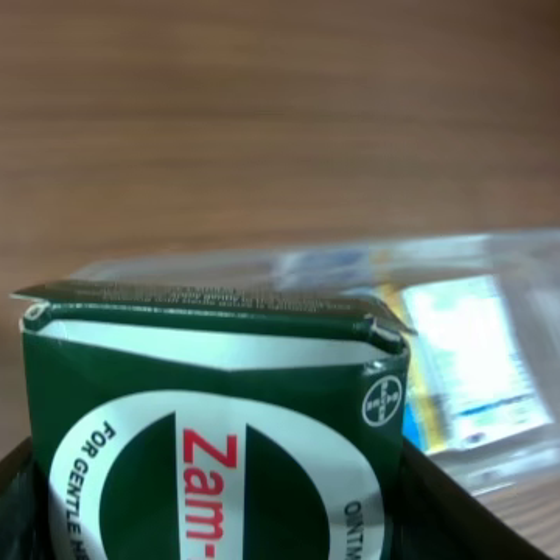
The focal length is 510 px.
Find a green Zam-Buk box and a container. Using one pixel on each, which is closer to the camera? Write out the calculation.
Green Zam-Buk box: pixel (217, 395), depth ≈ 7.0 cm
Container: pixel (539, 313), depth ≈ 41.3 cm
Comparison: 7.0 < 41.3
Closer: green Zam-Buk box
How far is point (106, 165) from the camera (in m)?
0.35
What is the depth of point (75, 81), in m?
0.37
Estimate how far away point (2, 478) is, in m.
0.07
